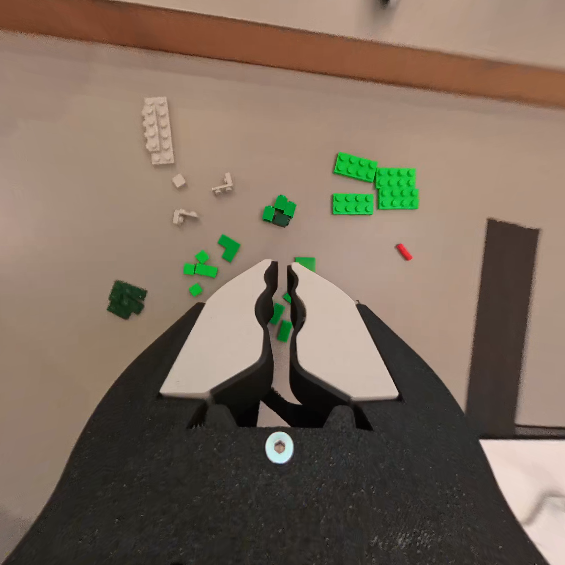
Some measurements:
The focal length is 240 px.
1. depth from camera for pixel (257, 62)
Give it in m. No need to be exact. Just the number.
0.18
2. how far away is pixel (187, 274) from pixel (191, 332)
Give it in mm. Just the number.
113
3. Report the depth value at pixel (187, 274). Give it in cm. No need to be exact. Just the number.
18
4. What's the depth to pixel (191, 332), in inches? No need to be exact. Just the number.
3
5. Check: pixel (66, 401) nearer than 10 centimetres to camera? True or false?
False.
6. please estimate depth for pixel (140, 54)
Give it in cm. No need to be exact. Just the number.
18
